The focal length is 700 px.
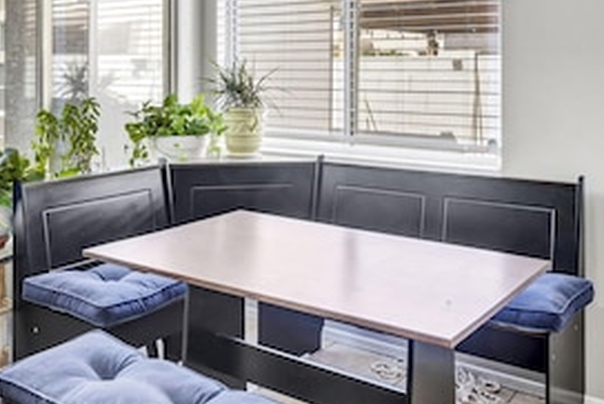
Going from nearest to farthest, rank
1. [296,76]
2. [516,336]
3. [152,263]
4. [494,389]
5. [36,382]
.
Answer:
1. [36,382]
2. [152,263]
3. [516,336]
4. [494,389]
5. [296,76]

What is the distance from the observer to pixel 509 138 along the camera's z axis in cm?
287

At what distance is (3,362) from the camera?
2883 mm

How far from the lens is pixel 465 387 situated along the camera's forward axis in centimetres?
301

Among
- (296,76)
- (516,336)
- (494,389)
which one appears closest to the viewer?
(516,336)

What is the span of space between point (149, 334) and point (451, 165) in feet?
4.69

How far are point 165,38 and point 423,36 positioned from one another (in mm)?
1420

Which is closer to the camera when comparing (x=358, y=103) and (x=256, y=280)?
(x=256, y=280)

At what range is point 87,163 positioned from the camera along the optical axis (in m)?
3.11

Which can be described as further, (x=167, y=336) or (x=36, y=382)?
(x=167, y=336)

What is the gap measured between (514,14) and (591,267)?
1034 millimetres

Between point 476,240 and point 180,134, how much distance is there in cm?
143

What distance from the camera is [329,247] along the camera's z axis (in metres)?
2.28

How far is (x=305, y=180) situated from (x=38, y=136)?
3.91 ft

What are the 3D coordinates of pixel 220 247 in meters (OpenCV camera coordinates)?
(-0.26, 0.13, 2.25)

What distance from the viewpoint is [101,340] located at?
6.42 ft

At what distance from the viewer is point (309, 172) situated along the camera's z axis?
10.5 ft

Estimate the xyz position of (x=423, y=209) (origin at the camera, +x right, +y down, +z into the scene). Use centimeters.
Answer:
(50, 2, 291)

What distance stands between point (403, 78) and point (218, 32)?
3.68 ft

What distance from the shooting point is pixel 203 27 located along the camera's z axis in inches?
149

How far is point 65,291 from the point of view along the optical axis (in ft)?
8.03

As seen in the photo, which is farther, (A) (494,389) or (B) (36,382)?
(A) (494,389)

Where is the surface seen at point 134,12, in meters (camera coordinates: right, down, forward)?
(-0.86, -0.98, 3.47)
